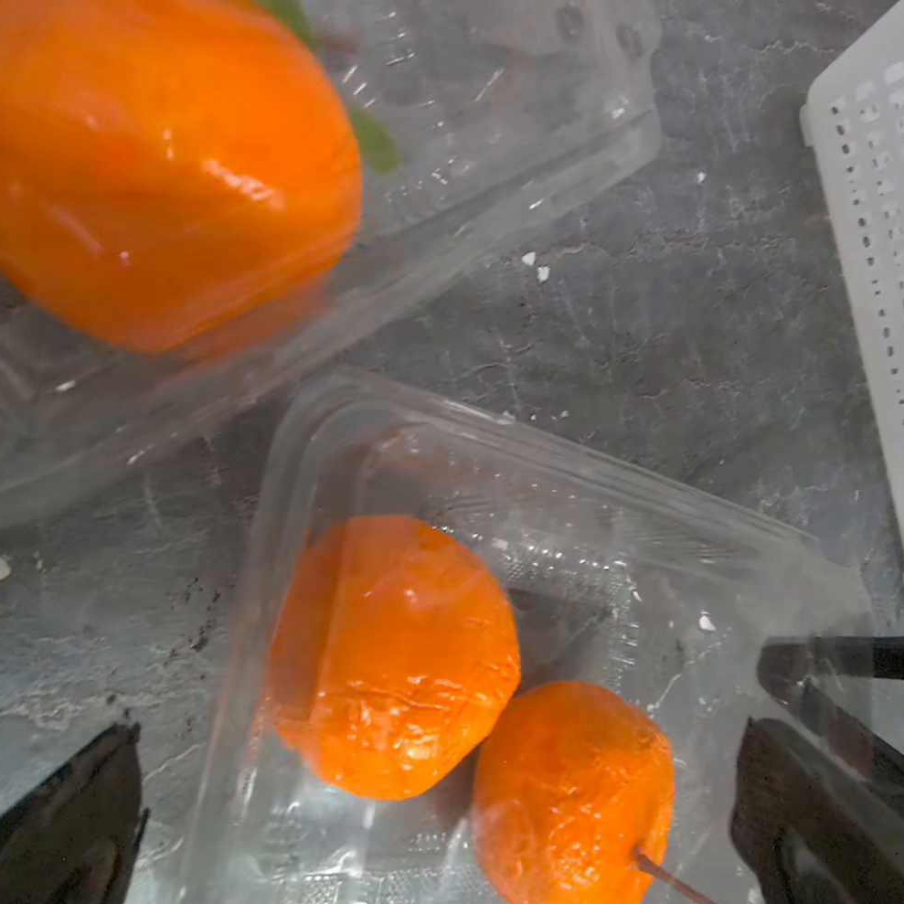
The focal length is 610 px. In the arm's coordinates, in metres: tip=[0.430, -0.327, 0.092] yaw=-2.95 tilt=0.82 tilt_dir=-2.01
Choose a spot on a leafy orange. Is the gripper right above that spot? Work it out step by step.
Leafy orange: pixel (141, 144)
Spot straight below the gripper: (350, 713)
Gap right in the image ~ -0.049 m
Gap up in the image ~ 0.084 m
Image right, in the arm's axes = (cos(yaw), sin(yaw)) = (cos(-2.95), sin(-2.95)) = (-0.982, -0.190)
Image up, in the arm's axes = (-sin(yaw), cos(yaw)) = (0.190, -0.982)
Move = gap right * image right + gap up * image up = -0.049 * (-0.982, -0.190) + 0.084 * (0.190, -0.982) = (0.064, -0.073) m
Goal = tip + move = (0.430, -0.327) + (0.064, -0.073) = (0.494, -0.400) m
Distance to move = sqrt(0.064**2 + (-0.073)**2) = 0.097 m
Lined up (within 0.02 m)? 0.097 >= 0.02, so no
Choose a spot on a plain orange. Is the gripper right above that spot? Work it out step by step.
Plain orange: pixel (393, 658)
Spot straight below the gripper: (350, 713)
Gap right in the image ~ 0.009 m
Gap up in the image ~ 0.009 m
Image right, in the arm's axes = (cos(yaw), sin(yaw)) = (cos(-2.95), sin(-2.95)) = (-0.982, -0.190)
Image up, in the arm's axes = (-sin(yaw), cos(yaw)) = (0.190, -0.982)
Move = gap right * image right + gap up * image up = 0.009 * (-0.982, -0.190) + 0.009 * (0.190, -0.982) = (-0.007, -0.011) m
Goal = tip + move = (0.430, -0.327) + (-0.007, -0.011) = (0.423, -0.338) m
Distance to move = sqrt((-0.007)**2 + (-0.011)**2) = 0.013 m
Lined up (within 0.02 m)? 0.013 < 0.02, so yes
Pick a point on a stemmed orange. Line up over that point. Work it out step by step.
Stemmed orange: pixel (573, 805)
Spot straight below the gripper: (350, 713)
Gap right in the image ~ 0.057 m
Gap up in the image ~ -0.026 m
Image right, in the arm's axes = (cos(yaw), sin(yaw)) = (cos(-2.95), sin(-2.95)) = (-0.982, -0.190)
Image up, in the arm's axes = (-sin(yaw), cos(yaw)) = (0.190, -0.982)
Move = gap right * image right + gap up * image up = 0.057 * (-0.982, -0.190) + (-0.026) * (0.190, -0.982) = (-0.061, 0.015) m
Goal = tip + move = (0.430, -0.327) + (-0.061, 0.015) = (0.369, -0.312) m
Distance to move = sqrt((-0.061)**2 + 0.015**2) = 0.063 m
Lined up before the move (within 0.02 m)? 0.063 >= 0.02, so no
